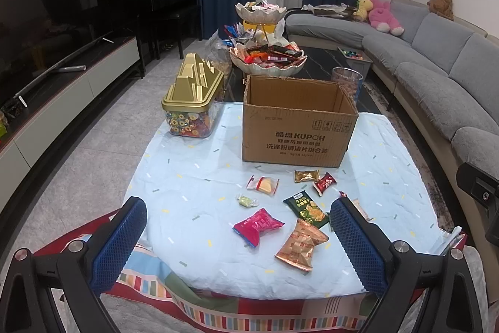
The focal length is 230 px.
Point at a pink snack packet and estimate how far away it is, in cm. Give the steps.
Location: (257, 225)
Edge pixels: (242, 238), (270, 215)
Span in the image = √((270 - 242)² + (238 - 215)²) = 36 px
True span ≈ 6.3 cm
Distance from the camera = focal length × true span / span in the image = 230 × 6.3 / 36 = 40.2 cm
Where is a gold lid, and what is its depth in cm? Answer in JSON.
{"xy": [194, 97], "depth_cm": 53.5}
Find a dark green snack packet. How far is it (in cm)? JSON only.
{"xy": [306, 209], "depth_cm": 40.9}
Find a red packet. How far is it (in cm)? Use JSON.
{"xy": [324, 183], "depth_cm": 45.1}
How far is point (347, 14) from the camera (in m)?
2.021
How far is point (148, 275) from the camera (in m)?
0.283
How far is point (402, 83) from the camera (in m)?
1.164
